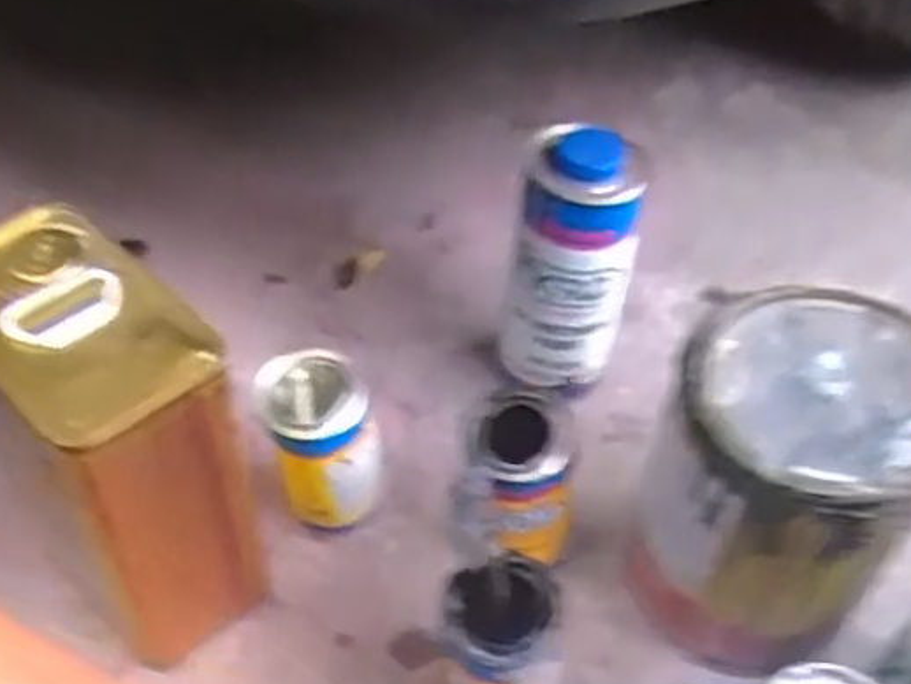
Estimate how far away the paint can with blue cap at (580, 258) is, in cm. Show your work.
Opposite edges: (592, 124), (550, 391)
Real span ≈ 19.9 cm
Span in the image = √((592 − 550)² + (391 − 124)²) = 270 px
Focal length ≈ 1110 px
Distance from the camera = focal length × real span / span in the image = 1110 × 19.9 / 270 = 81.8 cm
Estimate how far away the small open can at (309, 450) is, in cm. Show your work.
Opposite edges: (292, 351), (354, 527)
Real span ≈ 13.1 cm
Span in the image = √((354 − 292)² + (527 − 351)²) = 187 px
Distance from the camera = focal length × real span / span in the image = 1110 × 13.1 / 187 = 77.8 cm
